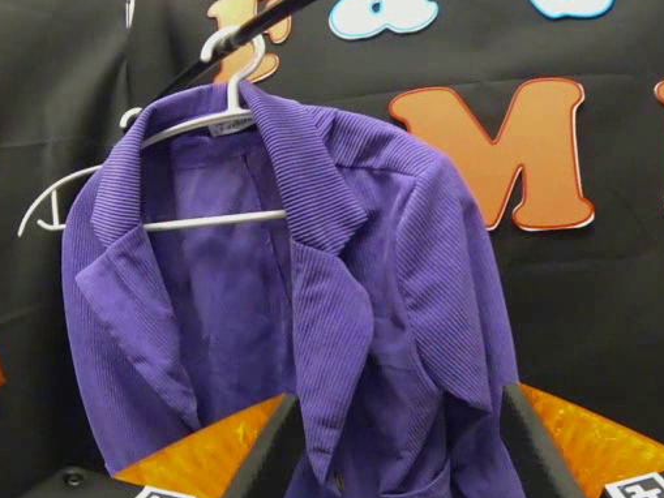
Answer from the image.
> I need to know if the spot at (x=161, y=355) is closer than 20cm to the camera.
No
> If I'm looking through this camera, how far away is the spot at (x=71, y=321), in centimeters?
Looks like 36.2cm.
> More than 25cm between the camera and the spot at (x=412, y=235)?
Yes
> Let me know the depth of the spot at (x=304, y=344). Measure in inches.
13.4in from the camera.
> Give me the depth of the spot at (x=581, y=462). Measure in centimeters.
That's 8.2cm.
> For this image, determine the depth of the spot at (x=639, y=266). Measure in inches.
It's 25.5in away.
